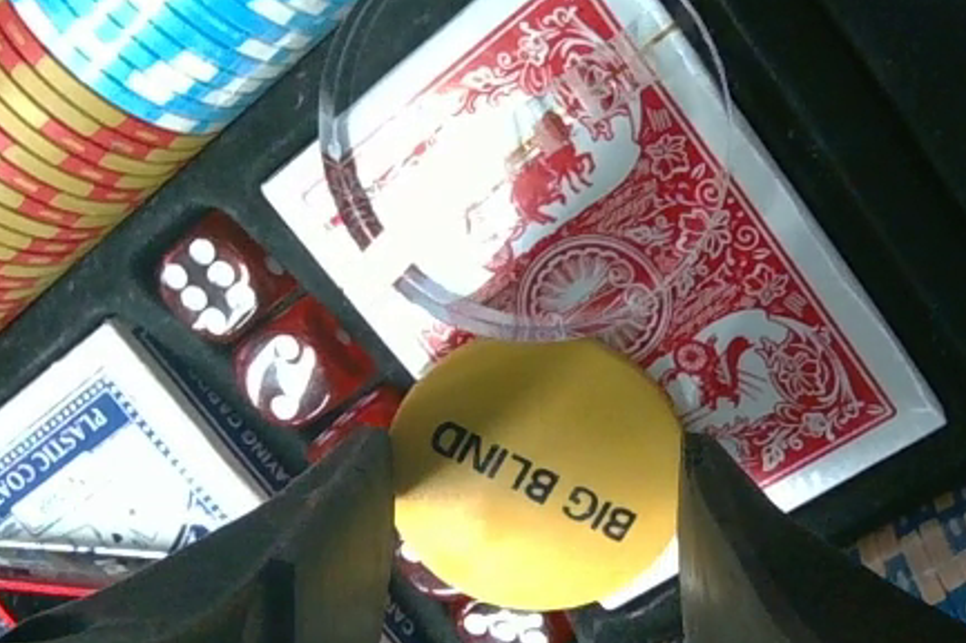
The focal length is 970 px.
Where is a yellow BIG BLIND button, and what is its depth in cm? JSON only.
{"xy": [538, 458], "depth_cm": 15.1}
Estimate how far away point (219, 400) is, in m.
0.170
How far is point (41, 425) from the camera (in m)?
0.169
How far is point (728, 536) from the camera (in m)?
0.100
